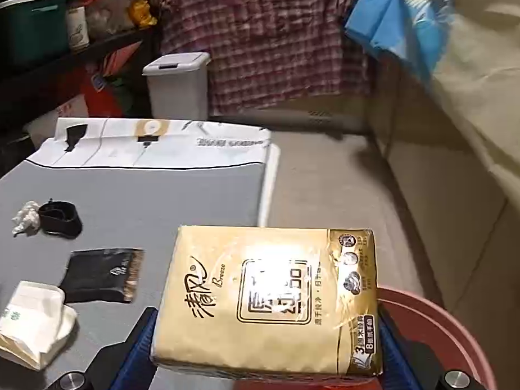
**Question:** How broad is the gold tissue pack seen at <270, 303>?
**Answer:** 6.9 cm

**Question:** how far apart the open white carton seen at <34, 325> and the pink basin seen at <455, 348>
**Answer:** 41.8 cm

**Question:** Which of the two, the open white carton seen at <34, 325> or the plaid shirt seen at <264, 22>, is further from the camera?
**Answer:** the plaid shirt

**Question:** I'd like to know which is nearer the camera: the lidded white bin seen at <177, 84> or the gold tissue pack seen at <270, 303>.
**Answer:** the gold tissue pack

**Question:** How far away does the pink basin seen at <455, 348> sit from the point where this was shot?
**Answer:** 30.9 cm

